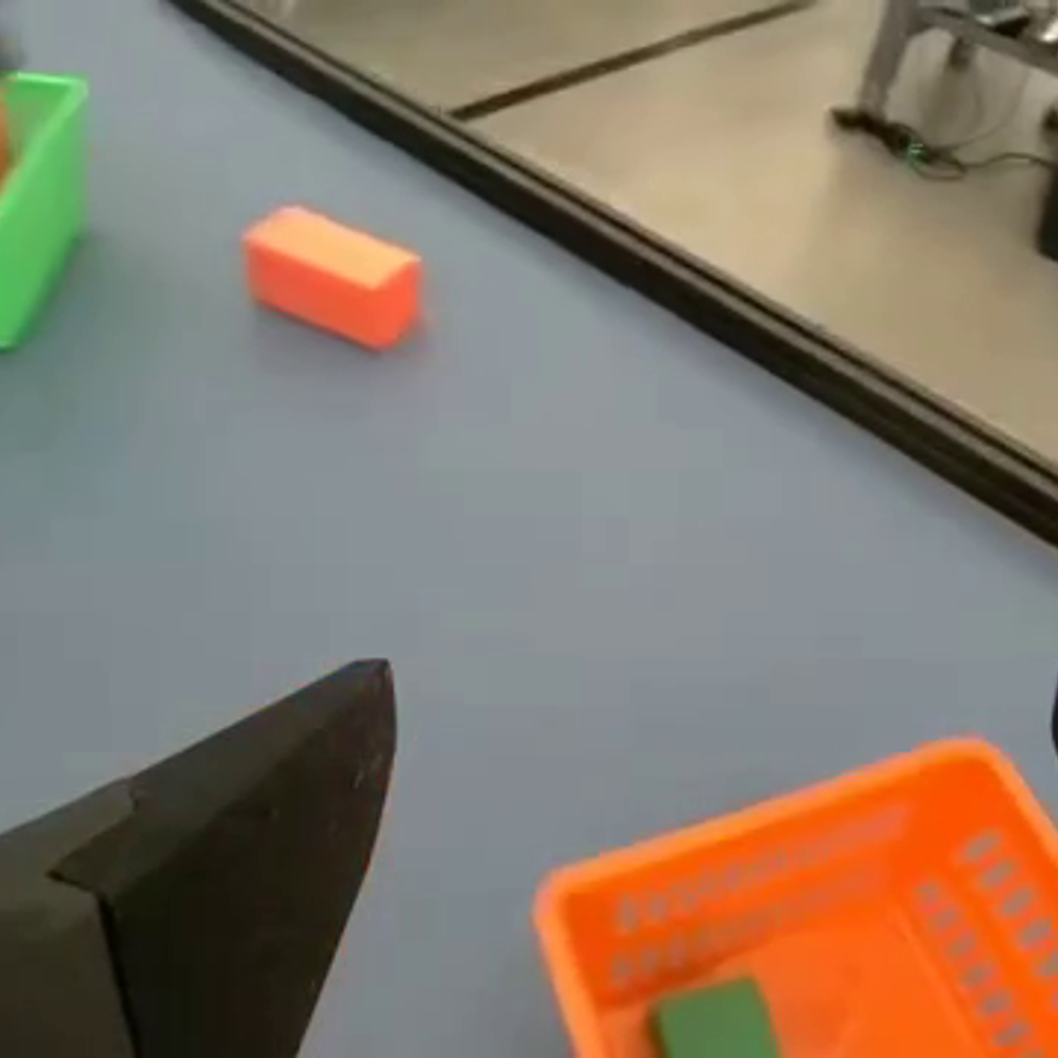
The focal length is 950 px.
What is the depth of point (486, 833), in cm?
24.4
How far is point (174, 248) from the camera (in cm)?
38.9
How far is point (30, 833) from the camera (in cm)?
6.5
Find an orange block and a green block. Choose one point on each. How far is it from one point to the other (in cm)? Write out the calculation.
Orange block: pixel (330, 277), depth ≈ 34.9 cm
Green block: pixel (709, 1018), depth ≈ 20.5 cm
Difference across the image ≈ 23.7 cm
Depth difference = 34.9 − 20.5 = 14.4 cm
Distance = √(difference across the image² + depth difference²) = √(23.7² + 14.4²) = 27.7 cm
